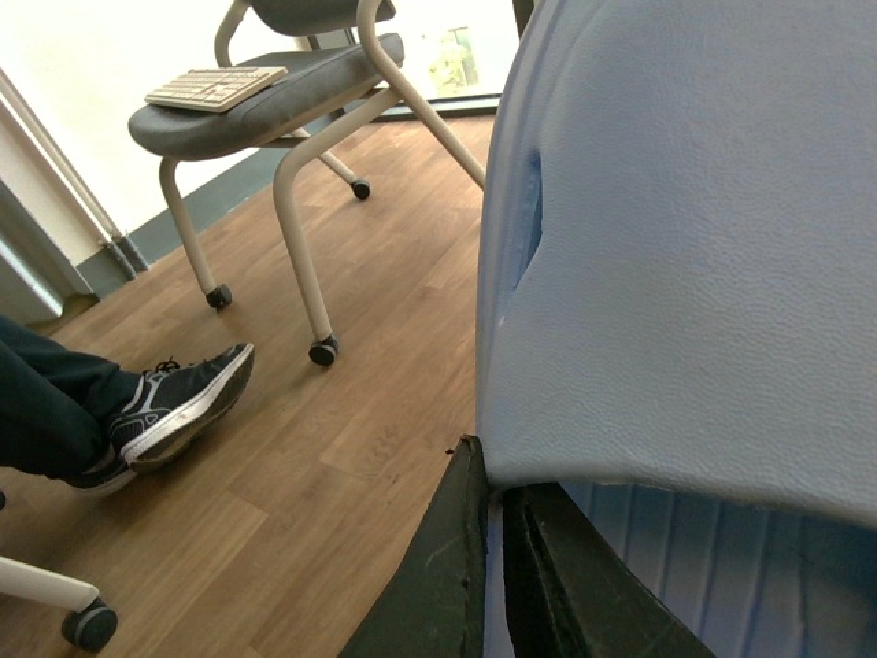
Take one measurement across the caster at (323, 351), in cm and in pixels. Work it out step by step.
Physical size ~ 6.2 cm
Edge pixels: (317, 364), (332, 334)
Size in the image = sqrt((332 - 317)**2 + (364 - 334)**2) = 34 px
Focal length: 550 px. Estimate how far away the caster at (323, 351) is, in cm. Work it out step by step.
Depth = focal length * physical size / size in the image = 550 * 6.2 / 34 = 100.3 cm
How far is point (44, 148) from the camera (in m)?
1.351
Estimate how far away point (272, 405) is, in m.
0.956
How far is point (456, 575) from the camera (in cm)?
6.5
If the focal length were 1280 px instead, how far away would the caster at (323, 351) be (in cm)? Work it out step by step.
Depth = focal length * physical size / size in the image = 1280 * 6.2 / 34 = 233.4 cm
